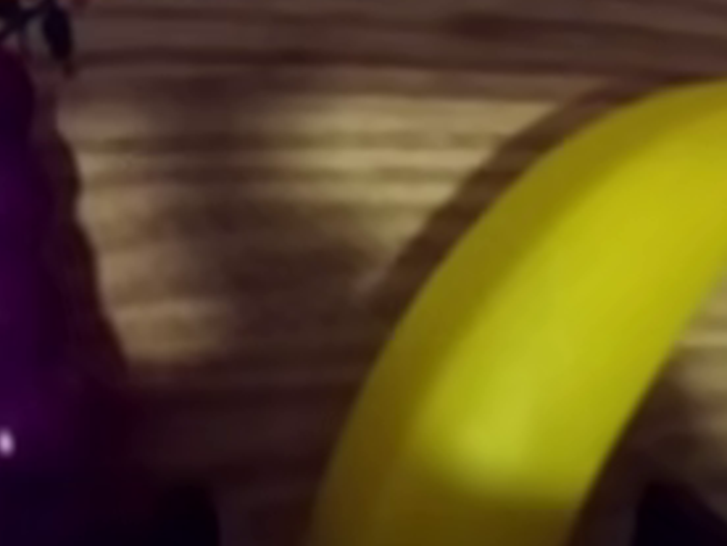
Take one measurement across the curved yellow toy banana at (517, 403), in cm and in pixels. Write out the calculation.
Physical size ≈ 3.0 cm
Edge pixels: (389, 343), (613, 448)
Apparent size = sqrt((613 - 389)^2 + (448 - 343)^2) = 247 px
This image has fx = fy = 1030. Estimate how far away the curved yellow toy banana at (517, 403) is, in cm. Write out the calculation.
Depth = focal length * physical size / apparent size = 1030 * 3.0 / 247 = 12.5 cm
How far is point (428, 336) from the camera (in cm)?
12.0
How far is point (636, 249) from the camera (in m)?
0.12
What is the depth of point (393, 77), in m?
0.14
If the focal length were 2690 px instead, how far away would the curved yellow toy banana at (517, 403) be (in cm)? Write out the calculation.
Depth = focal length * physical size / apparent size = 2690 * 3.0 / 247 = 32.7 cm
